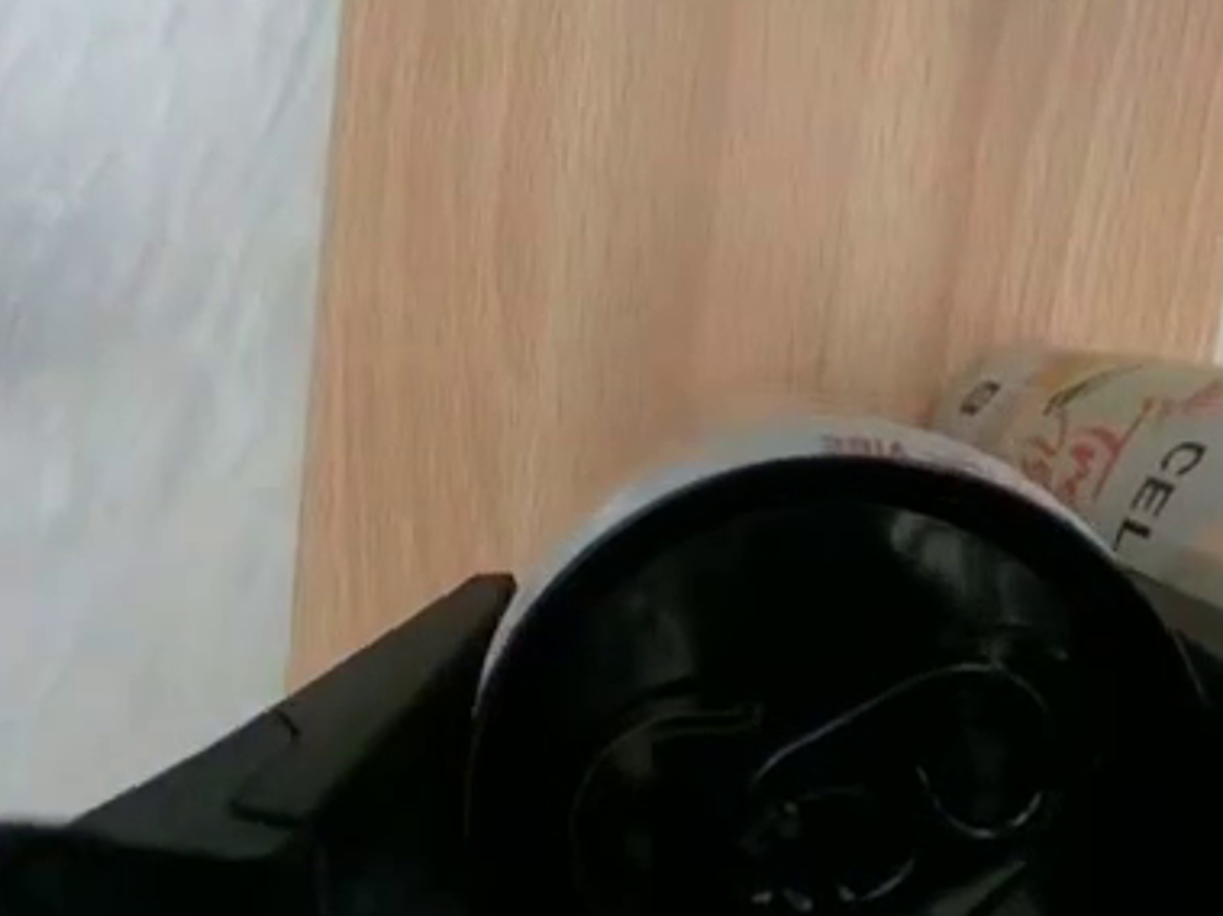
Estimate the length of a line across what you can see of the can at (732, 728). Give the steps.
Actual size ≈ 5.6 cm
Opposite edges: (475, 728), (1205, 728)
Size in the image = 1205 − 475 = 730 px
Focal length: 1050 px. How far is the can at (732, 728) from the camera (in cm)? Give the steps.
Depth = focal length × actual size / size in the image = 1050 × 5.6 / 730 = 8.1 cm
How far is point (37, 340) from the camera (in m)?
0.259
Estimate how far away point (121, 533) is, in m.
0.266
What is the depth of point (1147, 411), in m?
0.142
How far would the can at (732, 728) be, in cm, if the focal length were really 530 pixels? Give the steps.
Depth = focal length × actual size / size in the image = 530 × 5.6 / 730 = 4.1 cm
